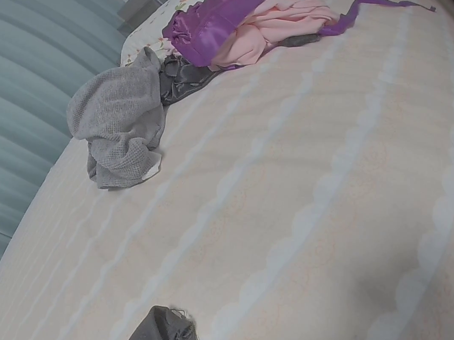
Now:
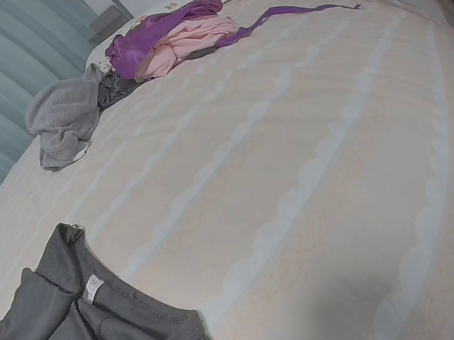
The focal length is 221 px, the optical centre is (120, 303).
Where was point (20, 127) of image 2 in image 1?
[55, 127]
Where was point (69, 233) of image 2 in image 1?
[172, 326]
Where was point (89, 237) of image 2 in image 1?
out of view
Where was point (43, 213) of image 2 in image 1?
[108, 257]
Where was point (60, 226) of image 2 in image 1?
[155, 311]
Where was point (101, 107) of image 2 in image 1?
[165, 103]
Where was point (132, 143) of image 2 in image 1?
[252, 173]
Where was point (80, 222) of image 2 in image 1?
[183, 304]
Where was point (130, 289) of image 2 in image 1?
out of view
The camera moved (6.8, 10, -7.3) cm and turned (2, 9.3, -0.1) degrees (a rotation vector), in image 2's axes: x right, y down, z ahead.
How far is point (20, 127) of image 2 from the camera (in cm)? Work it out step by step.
Same point in image 1: (55, 127)
Lens distortion: too large to triangulate
Depth by eye ≈ 109.5 cm
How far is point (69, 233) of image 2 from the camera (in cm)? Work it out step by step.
Same point in image 1: (172, 326)
Lens distortion: small
With the camera's turn undone = (172, 326) rotated by (-2, -9.3, 0.1) degrees = (135, 333)
Parallax in y = 333 - 233 = 100 px
Pixels from centre = 333 - 303 = 30 px
Depth = (focal length * move down - pixels from centre * move ahead) / parallax = (221 * 10 - 30 * (-7.3)) / 100 = (2210 - (-219)) / 100 = 2429 / 100 = 24.3 cm
